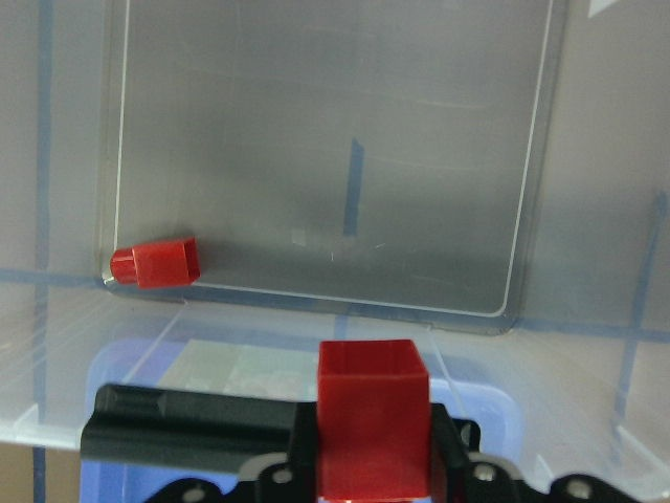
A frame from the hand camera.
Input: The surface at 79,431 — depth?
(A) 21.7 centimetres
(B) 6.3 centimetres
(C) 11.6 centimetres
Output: A
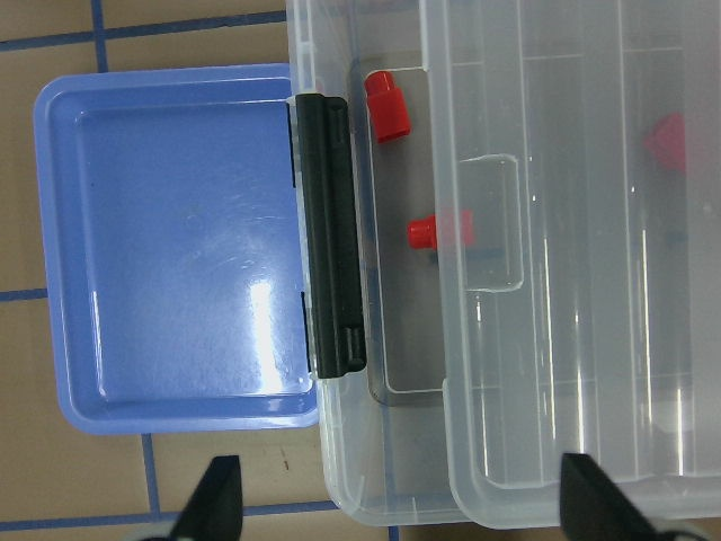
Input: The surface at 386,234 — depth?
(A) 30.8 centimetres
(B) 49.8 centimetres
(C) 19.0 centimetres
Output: B
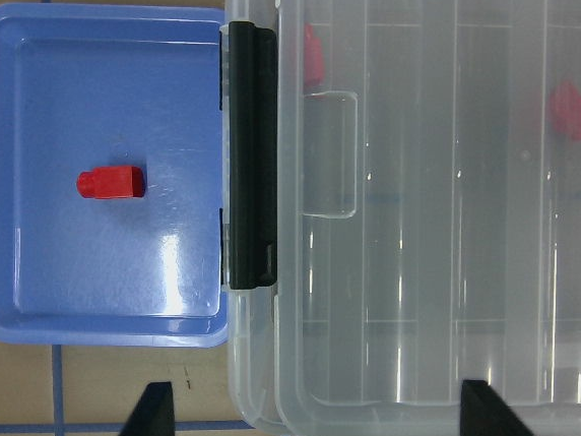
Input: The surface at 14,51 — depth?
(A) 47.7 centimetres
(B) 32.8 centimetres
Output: A
